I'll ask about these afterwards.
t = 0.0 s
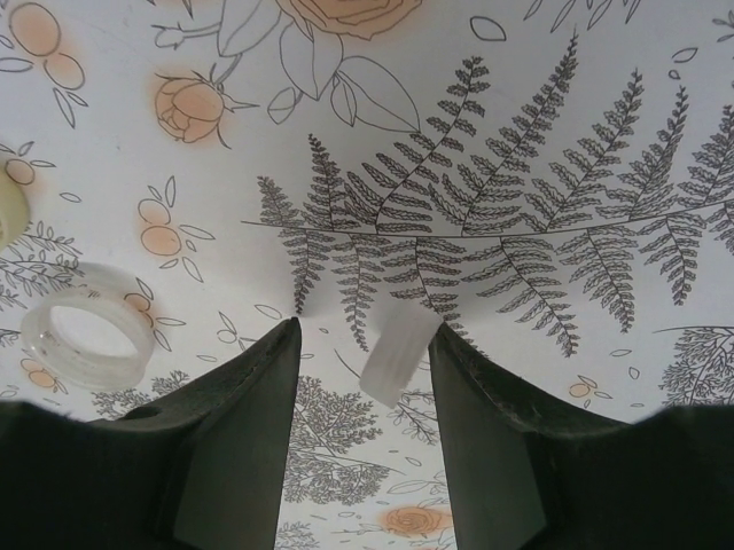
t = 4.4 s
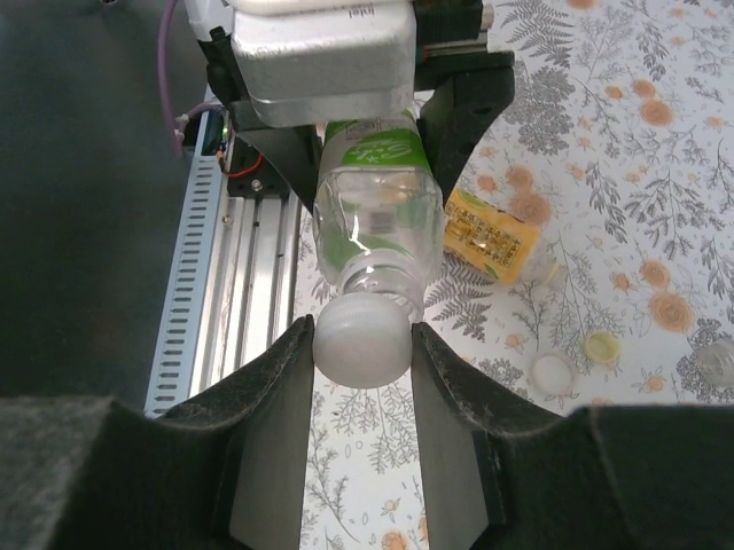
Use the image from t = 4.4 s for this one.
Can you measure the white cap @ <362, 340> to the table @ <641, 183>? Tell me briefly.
They're about 50.1 centimeters apart.

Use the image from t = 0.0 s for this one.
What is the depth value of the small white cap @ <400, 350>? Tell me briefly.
Roughly 15.0 centimeters.

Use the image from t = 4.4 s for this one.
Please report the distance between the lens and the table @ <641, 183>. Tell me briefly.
Around 50.9 centimeters.

